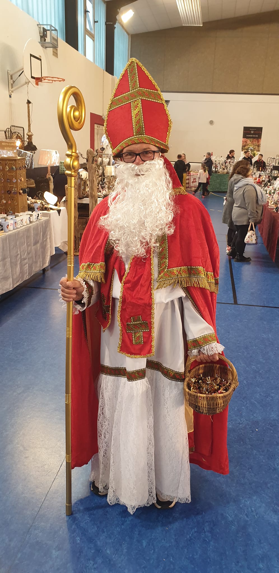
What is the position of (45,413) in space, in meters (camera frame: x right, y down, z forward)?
(-0.61, 0.83, 2.60)

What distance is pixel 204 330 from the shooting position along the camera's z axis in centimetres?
161

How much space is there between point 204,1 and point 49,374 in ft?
49.4

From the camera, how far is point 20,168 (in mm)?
4738

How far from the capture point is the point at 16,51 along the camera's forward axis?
21.3 ft

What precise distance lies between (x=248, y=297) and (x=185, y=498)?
3.28 metres

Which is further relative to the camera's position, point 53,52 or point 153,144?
point 53,52

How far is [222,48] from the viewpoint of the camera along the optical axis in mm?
16203

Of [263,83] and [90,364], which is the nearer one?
[90,364]

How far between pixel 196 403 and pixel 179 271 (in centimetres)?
53

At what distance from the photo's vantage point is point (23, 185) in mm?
4891

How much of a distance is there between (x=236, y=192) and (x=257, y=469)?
4.49m

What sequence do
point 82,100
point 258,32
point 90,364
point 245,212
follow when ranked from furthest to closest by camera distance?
point 258,32
point 245,212
point 90,364
point 82,100

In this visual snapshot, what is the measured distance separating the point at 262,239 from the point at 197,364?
6551mm

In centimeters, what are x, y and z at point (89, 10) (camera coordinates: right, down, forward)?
(-139, -763, 1101)

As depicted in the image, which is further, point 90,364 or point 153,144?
point 90,364

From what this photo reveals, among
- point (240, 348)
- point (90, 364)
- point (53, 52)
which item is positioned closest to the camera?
point (90, 364)

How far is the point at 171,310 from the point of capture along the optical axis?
1.67m

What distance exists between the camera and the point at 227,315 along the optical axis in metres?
4.29

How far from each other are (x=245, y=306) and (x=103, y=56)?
11.8 meters

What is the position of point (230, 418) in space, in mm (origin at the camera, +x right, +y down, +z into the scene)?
(604, 876, 2650)

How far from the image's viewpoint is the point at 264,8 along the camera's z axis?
594 inches

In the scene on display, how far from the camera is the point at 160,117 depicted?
160 centimetres
